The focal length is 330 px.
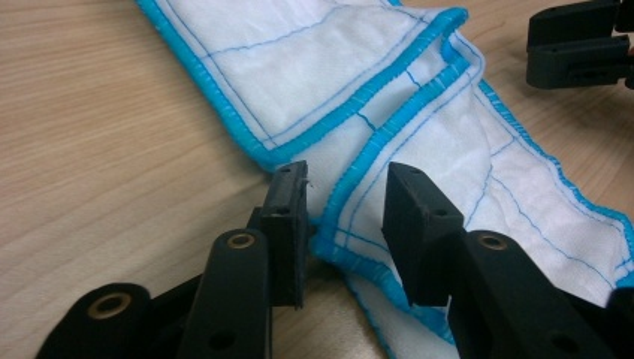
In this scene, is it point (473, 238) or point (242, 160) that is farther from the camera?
point (242, 160)

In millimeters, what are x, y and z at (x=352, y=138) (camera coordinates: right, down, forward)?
(14, -17, 134)

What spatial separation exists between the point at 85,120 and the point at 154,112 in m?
0.02

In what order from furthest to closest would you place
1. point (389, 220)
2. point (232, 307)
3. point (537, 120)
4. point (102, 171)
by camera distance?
point (537, 120) → point (102, 171) → point (389, 220) → point (232, 307)

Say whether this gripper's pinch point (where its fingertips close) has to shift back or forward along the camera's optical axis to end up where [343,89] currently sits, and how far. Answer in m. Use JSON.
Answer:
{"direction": "forward", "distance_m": 0.032}

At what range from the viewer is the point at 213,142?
0.421 feet

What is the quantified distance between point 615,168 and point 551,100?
5.2cm

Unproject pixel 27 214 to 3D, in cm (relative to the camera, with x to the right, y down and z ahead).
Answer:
(-9.1, 1.1, 10.1)

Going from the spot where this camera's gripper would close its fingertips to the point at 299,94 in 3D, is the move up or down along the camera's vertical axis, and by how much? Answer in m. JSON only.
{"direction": "up", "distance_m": 0.035}

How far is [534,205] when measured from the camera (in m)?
0.15

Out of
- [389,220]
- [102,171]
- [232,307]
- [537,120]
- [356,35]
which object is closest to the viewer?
[232,307]

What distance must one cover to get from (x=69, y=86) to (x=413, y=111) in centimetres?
13.4

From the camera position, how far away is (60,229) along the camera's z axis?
101 millimetres

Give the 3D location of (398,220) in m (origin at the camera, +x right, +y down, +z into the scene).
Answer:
(0.021, 0.011, 0.085)

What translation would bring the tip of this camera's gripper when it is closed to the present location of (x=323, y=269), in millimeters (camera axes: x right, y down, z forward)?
(-8, 30, 4)

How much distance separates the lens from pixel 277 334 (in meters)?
0.10

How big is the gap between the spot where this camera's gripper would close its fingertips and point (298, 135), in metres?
0.02

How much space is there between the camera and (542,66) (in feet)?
0.56

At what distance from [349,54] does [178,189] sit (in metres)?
0.10

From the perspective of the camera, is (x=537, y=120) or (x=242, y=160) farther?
(x=537, y=120)

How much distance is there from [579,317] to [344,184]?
64 mm

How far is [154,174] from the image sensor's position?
11.7cm

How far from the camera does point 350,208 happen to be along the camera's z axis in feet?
0.33

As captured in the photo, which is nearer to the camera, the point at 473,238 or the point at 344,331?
the point at 473,238

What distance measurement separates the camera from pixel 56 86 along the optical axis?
0.404 feet

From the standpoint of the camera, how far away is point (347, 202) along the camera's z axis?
10.0cm

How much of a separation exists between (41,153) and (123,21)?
2.83 inches
